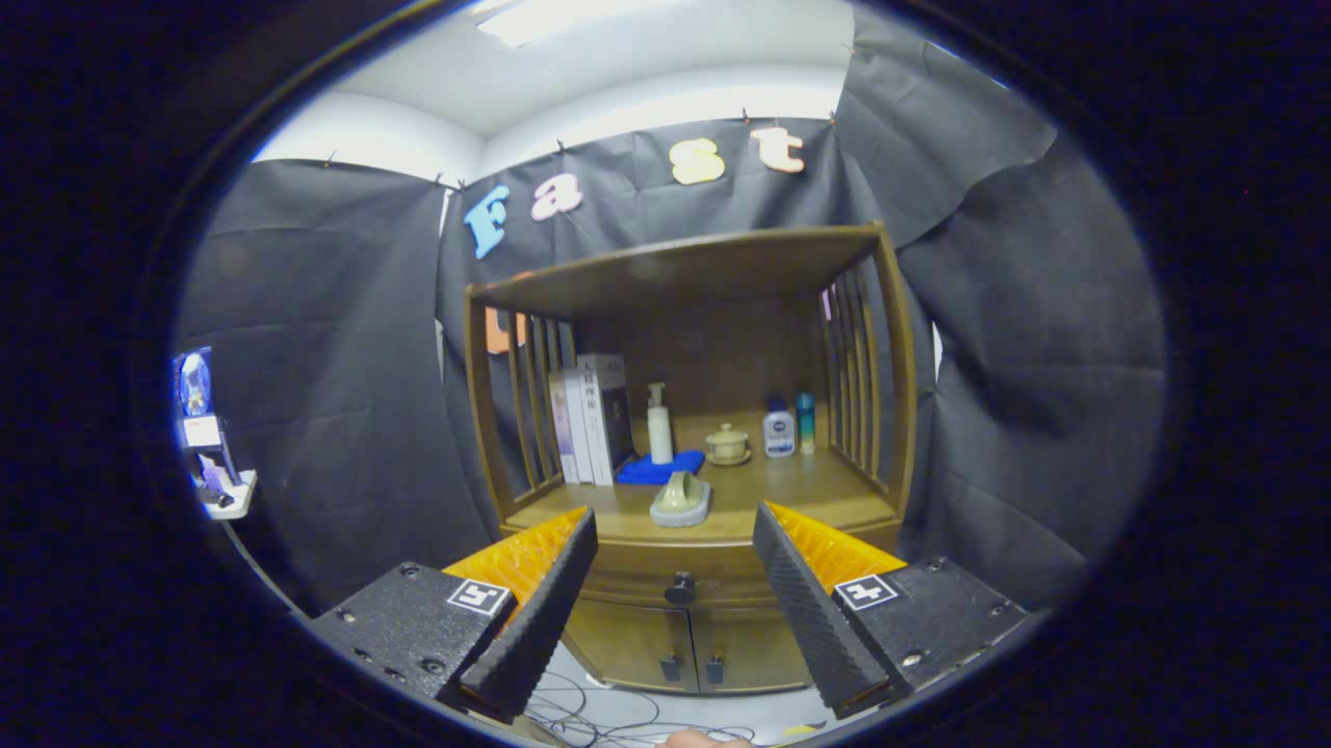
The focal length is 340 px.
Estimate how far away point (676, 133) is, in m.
1.10
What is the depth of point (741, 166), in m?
1.05
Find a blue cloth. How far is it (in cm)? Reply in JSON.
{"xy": [655, 473], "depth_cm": 59.0}
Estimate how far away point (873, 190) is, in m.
0.86
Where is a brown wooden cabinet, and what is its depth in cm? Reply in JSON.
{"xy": [906, 418], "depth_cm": 30.2}
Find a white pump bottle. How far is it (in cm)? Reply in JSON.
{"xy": [657, 423], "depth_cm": 66.9}
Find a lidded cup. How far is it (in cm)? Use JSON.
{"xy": [728, 446], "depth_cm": 61.8}
